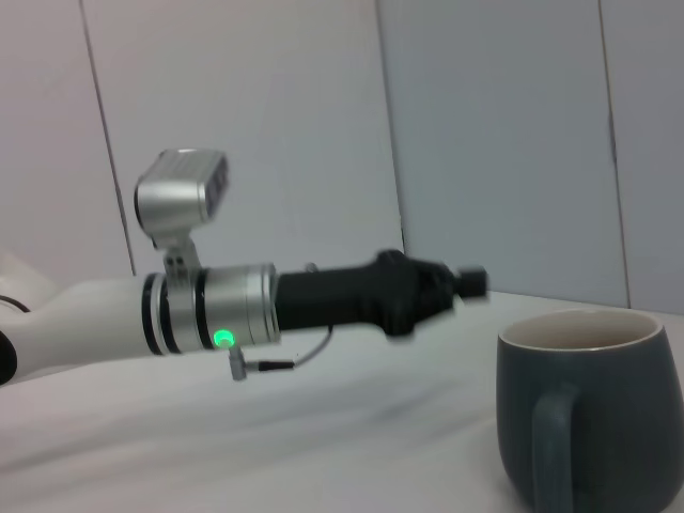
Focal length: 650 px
**Question:** Could you estimate how far the spot at x=262, y=134 is from the camera? I need it in inches.
**Answer:** 34.8 inches

**Question:** Tell me whether the spot at x=619, y=159 is closer to the camera than the spot at x=298, y=97. Reply YES or NO.
**Answer:** YES

**Question:** Could you tell me how far apart the spot at x=298, y=97 and the spot at x=421, y=338 really are? I need it in inches.
**Answer:** 15.9 inches

**Question:** the depth at the spot at x=67, y=395? I need it in inches.
**Answer:** 26.6 inches

